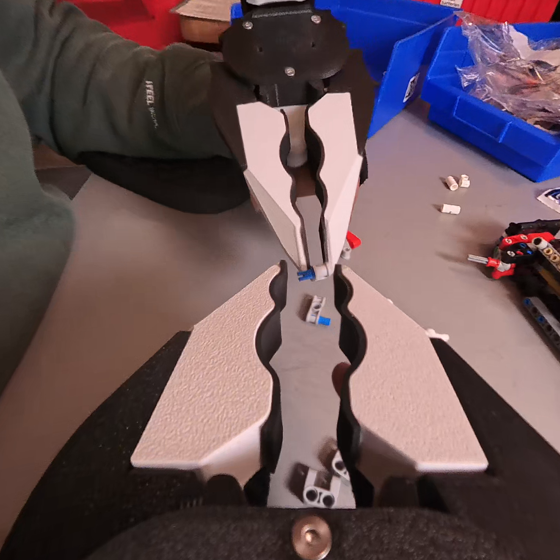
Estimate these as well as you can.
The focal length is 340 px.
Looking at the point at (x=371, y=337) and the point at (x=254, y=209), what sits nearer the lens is the point at (x=371, y=337).
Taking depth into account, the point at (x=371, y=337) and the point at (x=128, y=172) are 0.309 m apart.
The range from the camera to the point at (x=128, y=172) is 0.331 m.
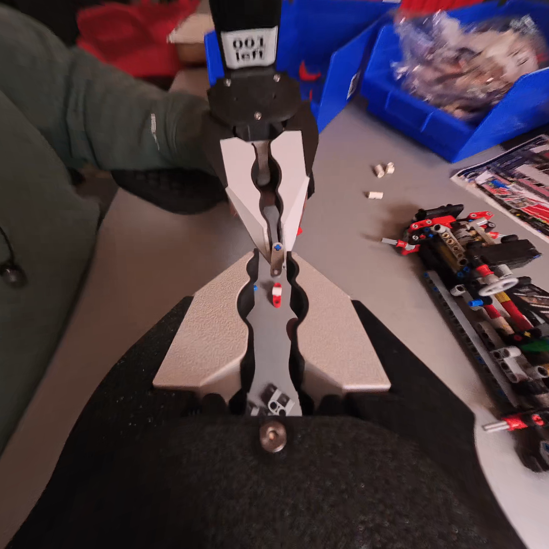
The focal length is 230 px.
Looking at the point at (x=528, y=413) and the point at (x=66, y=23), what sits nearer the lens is the point at (x=528, y=413).
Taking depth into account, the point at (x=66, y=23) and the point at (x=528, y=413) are 1.313 m apart.
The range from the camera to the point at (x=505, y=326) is 0.191 m.
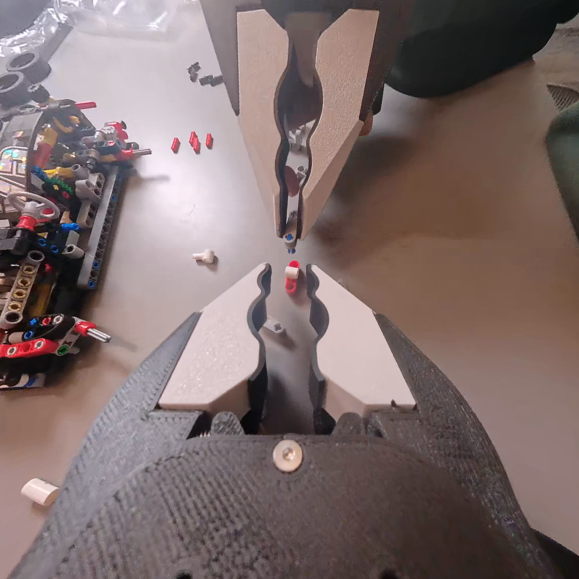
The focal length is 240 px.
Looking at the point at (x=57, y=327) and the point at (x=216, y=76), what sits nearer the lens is the point at (x=57, y=327).
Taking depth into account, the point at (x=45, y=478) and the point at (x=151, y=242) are 0.160 m apart.
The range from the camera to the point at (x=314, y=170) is 0.123 m.
